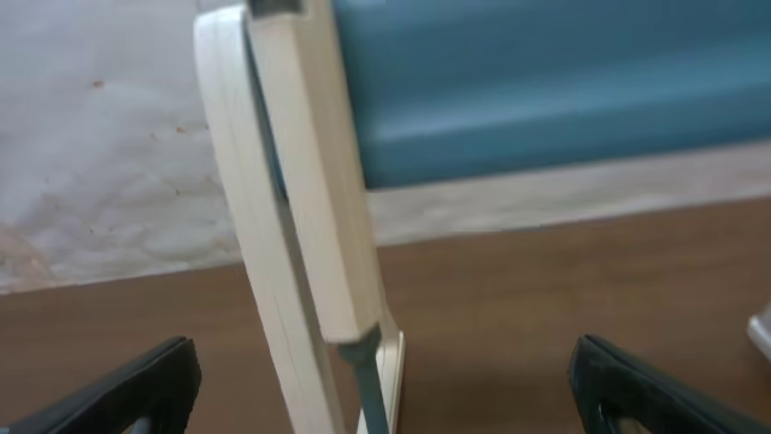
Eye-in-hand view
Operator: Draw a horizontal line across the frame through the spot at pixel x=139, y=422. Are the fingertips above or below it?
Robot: above
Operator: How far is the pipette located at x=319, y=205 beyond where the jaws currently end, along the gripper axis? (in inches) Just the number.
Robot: 1.8
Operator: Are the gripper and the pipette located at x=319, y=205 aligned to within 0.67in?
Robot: no
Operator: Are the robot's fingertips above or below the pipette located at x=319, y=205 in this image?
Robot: below
